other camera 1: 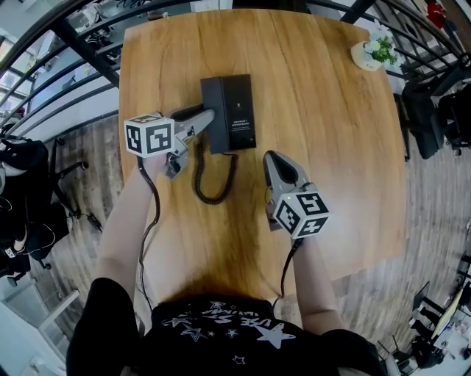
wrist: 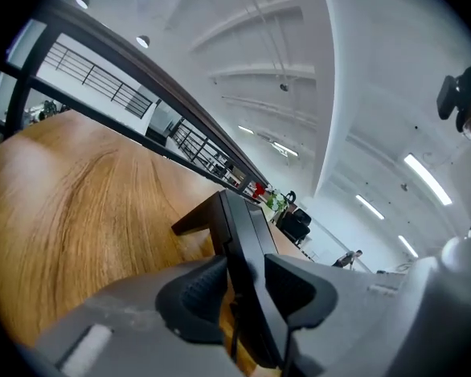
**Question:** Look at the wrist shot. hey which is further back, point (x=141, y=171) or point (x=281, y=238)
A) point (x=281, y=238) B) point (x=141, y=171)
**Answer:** A) point (x=281, y=238)

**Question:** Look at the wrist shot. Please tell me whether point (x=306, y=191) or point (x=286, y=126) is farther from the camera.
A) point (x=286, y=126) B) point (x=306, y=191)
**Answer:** B) point (x=306, y=191)

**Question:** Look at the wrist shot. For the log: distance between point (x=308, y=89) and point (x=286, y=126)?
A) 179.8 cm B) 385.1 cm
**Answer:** A) 179.8 cm

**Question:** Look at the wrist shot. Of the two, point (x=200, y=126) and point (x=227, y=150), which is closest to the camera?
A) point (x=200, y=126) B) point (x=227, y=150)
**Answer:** A) point (x=200, y=126)

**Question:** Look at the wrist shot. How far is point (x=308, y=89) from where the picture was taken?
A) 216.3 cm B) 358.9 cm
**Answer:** A) 216.3 cm

